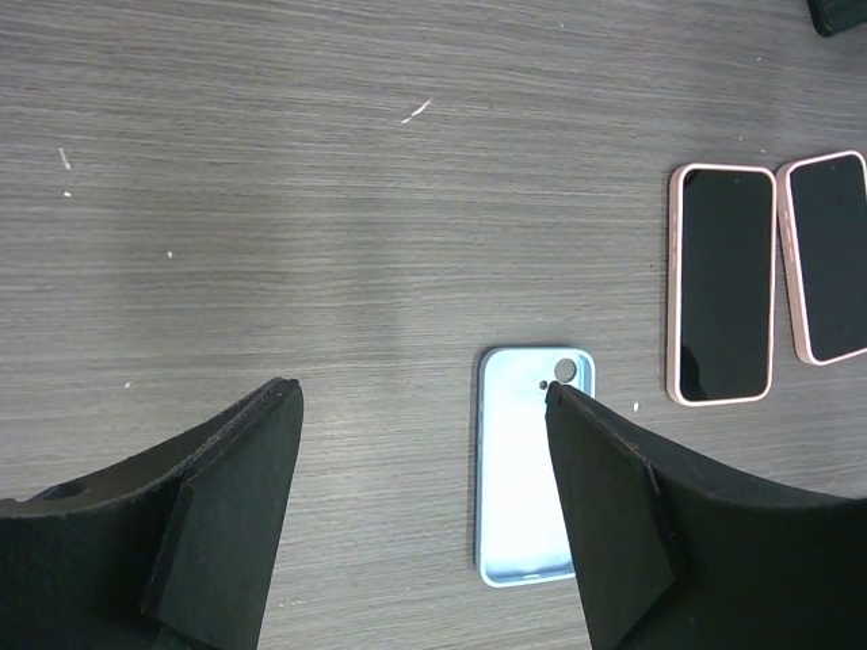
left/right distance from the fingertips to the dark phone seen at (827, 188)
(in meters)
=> 0.289 meters to the right
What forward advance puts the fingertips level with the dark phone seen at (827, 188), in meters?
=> 0.237 meters
